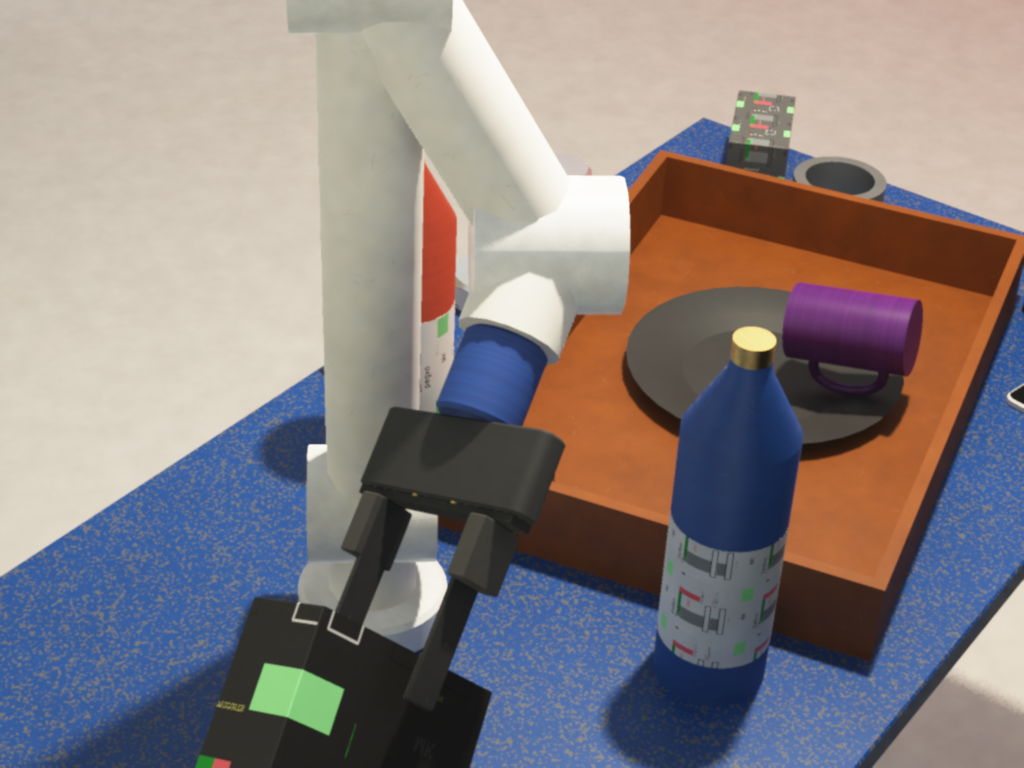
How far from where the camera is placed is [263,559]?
1.545 m

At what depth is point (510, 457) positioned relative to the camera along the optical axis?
1.127 meters

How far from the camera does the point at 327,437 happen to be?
1.365 m

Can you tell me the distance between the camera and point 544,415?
1.723 meters

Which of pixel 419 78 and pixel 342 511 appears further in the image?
pixel 342 511

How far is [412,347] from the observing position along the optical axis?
51.14 inches

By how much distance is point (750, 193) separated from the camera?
1.978 m

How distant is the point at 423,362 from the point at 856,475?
16.00 inches

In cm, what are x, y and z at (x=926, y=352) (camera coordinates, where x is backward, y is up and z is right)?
(-183.5, 3.1, 41.1)

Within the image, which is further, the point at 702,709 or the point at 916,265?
the point at 916,265

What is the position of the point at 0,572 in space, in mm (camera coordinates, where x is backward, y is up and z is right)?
(-2744, -279, -758)

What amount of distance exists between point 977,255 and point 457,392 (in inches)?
36.26

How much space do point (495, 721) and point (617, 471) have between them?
328 millimetres

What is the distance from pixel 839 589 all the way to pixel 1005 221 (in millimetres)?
2444

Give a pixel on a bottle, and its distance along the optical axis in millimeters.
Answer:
(728,529), 1326 millimeters

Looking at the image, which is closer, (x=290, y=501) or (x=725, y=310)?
(x=290, y=501)

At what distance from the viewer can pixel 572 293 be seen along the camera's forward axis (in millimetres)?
1179

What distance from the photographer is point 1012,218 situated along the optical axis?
3.738m
